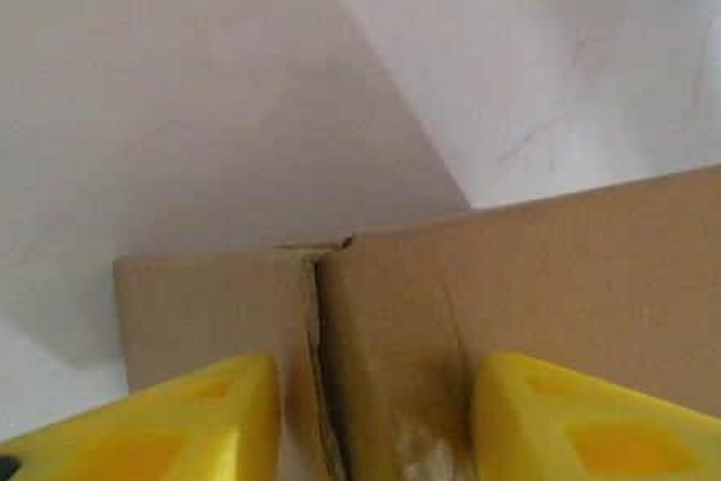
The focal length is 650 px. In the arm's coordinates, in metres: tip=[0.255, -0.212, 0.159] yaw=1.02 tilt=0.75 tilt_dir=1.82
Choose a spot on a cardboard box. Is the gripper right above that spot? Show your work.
Cardboard box: at (715, 290)
Where the gripper would land: (377, 386)
Gap right in the image ≈ 0.072 m
Gap up in the image ≈ 0.008 m
Image right, in the arm's axes = (cos(yaw), sin(yaw)) = (cos(1.02), sin(1.02)) = (0.523, 0.852)
Image up, in the arm's axes = (-sin(yaw), cos(yaw)) = (-0.852, 0.523)
Move = gap right × image right + gap up × image up = 0.072 × (0.523, 0.852) + 0.008 × (-0.852, 0.523) = (0.031, 0.066) m
Target = tip + move = (0.255, -0.212) + (0.031, 0.066) = (0.286, -0.146) m
Distance to move = √(0.031² + 0.066²) = 0.073 m
Lined up (within 0.02 m)? 0.073 ≥ 0.02, so no
